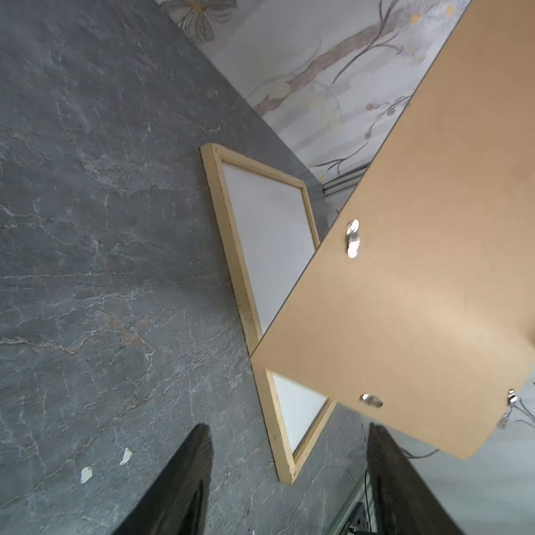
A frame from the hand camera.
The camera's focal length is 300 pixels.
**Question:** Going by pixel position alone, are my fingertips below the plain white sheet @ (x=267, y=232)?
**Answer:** Yes.

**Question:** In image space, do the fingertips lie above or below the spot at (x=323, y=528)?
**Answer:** In the picture, the fingertips are above the spot at (x=323, y=528).

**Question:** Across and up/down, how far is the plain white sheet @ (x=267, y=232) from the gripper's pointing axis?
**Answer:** Aligning the claw with the plain white sheet @ (x=267, y=232) in the tool frame takes 1.4 inches left and 3.9 inches down.

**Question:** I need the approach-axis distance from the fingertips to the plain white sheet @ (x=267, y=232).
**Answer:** 17.0 inches in the pointing direction.

